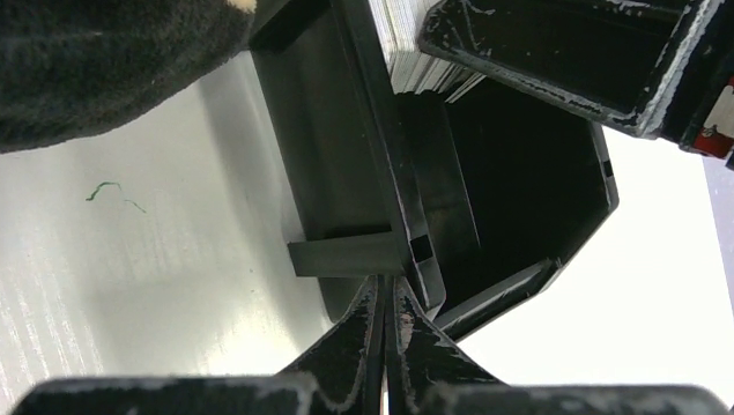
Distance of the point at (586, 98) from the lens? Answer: 4.3 in.
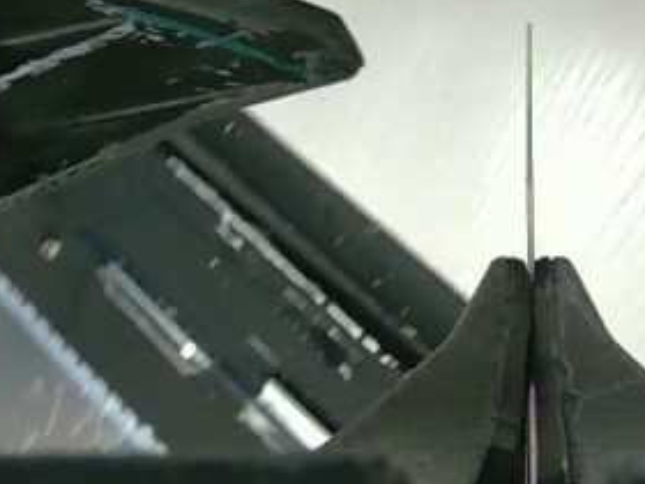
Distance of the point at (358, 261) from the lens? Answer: 15.5 in.
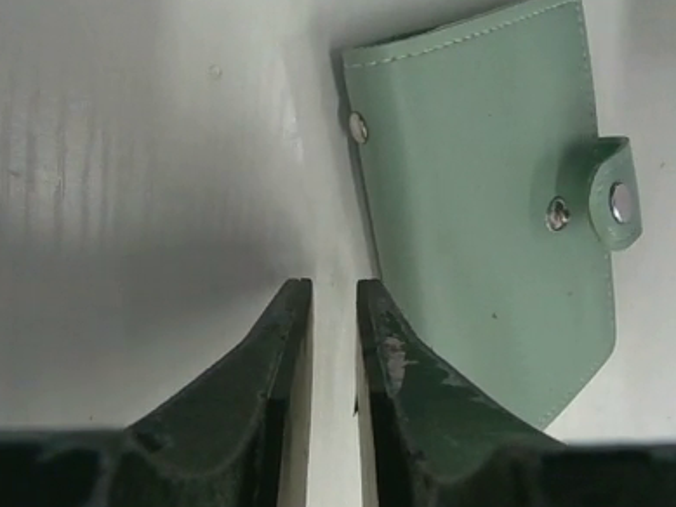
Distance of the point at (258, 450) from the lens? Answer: 2.9 in.
